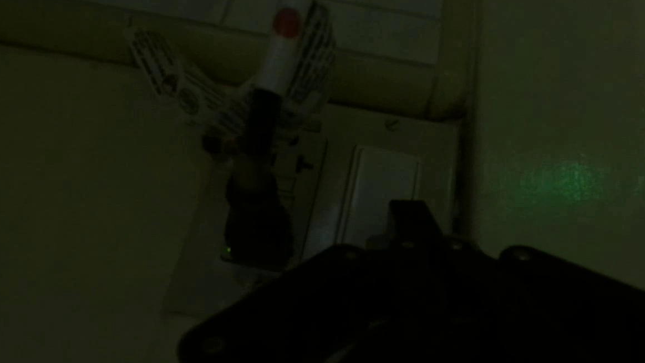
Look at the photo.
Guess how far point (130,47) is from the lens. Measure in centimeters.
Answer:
The depth is 20.7 cm.
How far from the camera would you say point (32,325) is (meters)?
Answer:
About 0.167 m.
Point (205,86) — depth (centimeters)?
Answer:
18.3 cm, roughly.
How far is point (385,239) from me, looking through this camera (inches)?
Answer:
Estimated at 6.7 in.
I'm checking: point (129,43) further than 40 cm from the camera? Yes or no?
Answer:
no
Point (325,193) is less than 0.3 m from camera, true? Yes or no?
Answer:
yes
